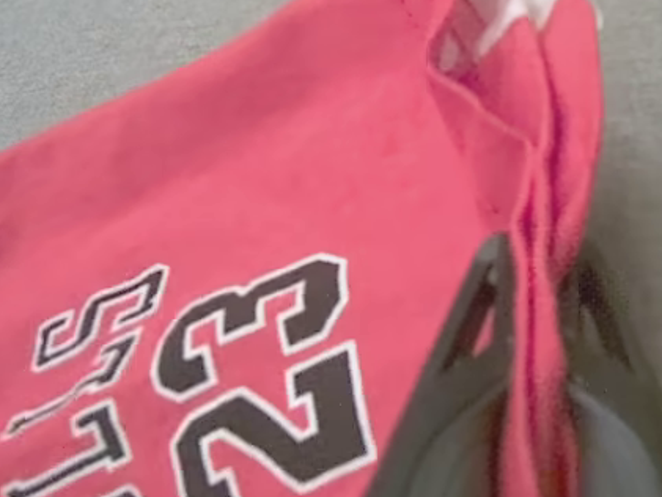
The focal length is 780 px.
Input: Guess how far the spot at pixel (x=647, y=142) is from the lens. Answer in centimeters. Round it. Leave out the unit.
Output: 16
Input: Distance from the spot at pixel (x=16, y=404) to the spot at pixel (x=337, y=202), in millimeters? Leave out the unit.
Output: 80
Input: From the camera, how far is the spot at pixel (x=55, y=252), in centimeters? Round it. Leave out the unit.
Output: 21
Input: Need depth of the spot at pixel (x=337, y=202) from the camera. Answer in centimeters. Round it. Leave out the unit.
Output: 17
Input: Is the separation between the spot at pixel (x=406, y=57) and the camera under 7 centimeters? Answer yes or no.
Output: No.
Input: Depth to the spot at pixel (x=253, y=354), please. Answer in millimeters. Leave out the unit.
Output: 163
